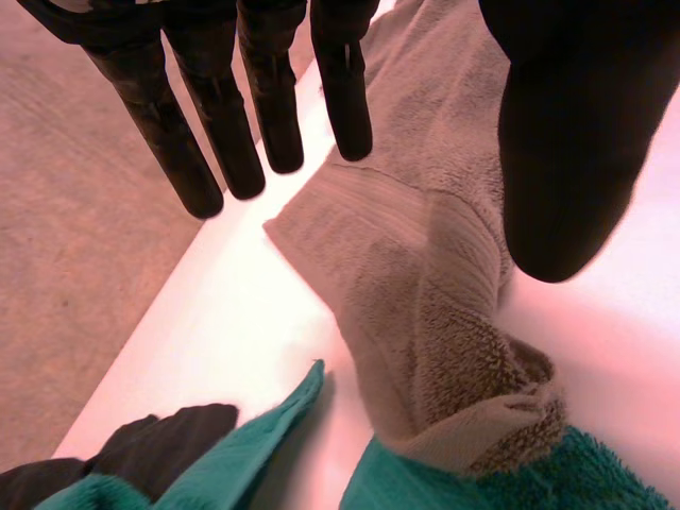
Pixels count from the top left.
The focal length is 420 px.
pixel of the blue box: Can't see any blue box.
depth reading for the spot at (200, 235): 69cm.
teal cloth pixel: (267, 447)
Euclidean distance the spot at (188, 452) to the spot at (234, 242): 31cm.
